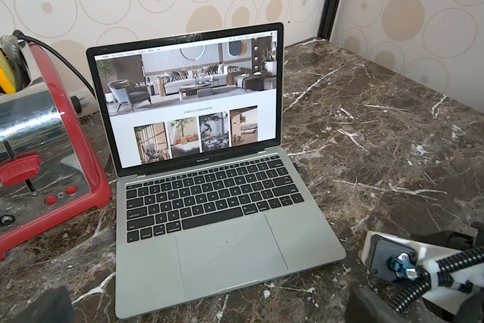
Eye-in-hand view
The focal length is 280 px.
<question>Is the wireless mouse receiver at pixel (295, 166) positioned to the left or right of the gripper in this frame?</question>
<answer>right</answer>
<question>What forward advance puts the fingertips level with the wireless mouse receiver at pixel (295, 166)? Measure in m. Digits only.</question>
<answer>0.362</answer>
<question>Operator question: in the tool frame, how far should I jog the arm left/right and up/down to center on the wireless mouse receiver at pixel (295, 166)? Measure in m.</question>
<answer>right by 0.157, down by 0.170</answer>
